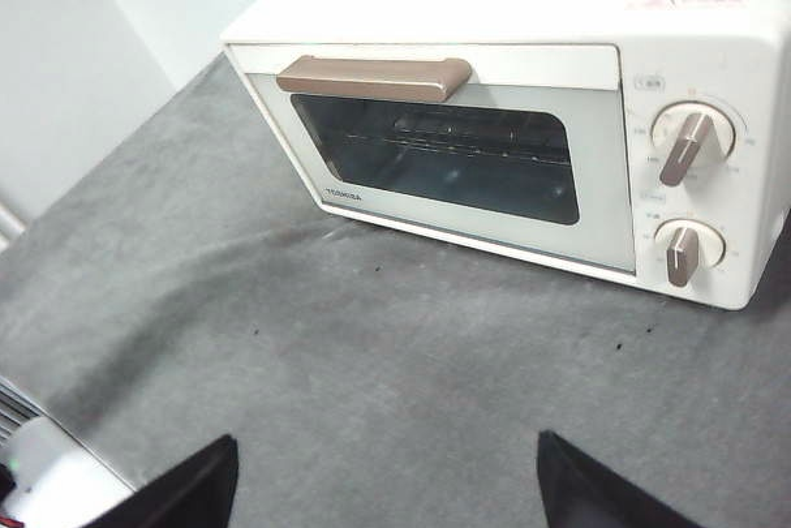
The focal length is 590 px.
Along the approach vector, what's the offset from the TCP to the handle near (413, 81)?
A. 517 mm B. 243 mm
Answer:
B
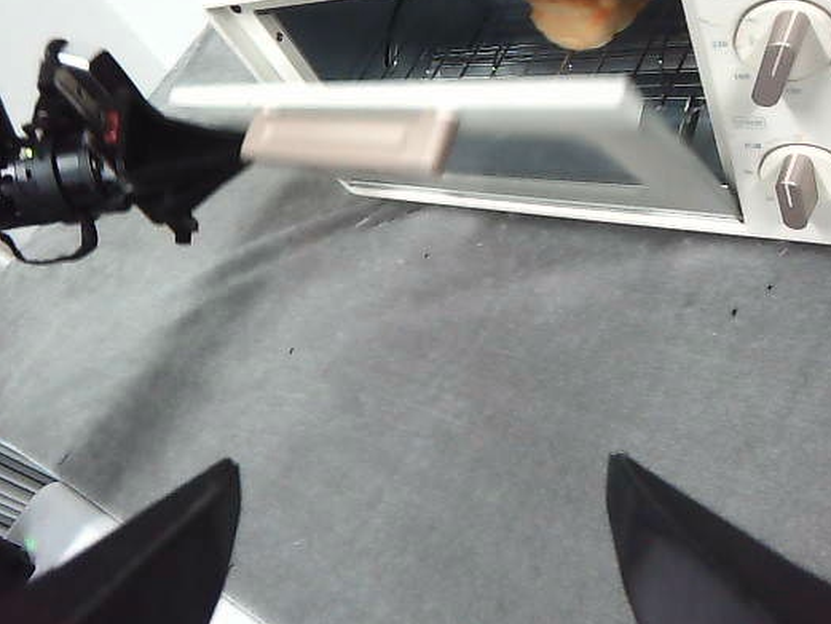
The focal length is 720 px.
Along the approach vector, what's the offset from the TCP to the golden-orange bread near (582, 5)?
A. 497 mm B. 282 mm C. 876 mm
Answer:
B
